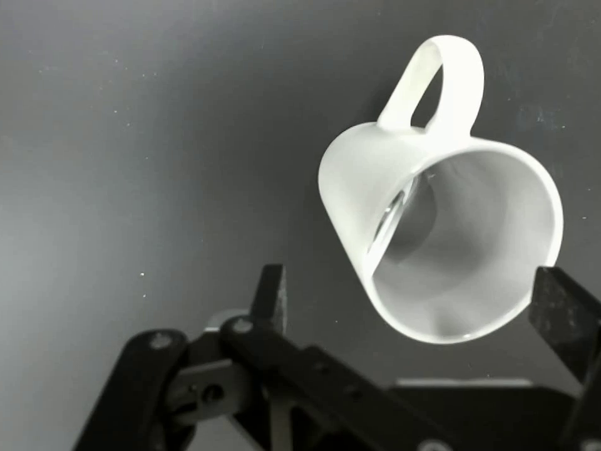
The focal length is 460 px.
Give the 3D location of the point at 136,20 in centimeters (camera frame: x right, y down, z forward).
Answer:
(-8.6, -10.8, 24.9)

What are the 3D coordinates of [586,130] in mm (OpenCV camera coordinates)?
(201, -67, 313)

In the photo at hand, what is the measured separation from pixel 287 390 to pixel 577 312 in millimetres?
90

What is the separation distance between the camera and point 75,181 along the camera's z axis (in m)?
0.271

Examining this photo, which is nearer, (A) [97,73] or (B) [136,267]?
(A) [97,73]

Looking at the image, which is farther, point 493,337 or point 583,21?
point 493,337

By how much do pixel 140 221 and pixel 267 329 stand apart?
0.630 feet

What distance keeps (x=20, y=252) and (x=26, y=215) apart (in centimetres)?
2.3

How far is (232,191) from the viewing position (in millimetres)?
288

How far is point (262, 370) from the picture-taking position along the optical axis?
9.7 cm

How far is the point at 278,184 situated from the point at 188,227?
0.062 m

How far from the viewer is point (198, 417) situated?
116 millimetres

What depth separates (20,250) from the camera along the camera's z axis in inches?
11.00

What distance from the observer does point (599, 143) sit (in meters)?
0.318

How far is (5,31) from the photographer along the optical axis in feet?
0.794

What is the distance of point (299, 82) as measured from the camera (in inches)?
10.71

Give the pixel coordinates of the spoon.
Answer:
[387, 232]

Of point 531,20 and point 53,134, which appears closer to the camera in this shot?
point 53,134
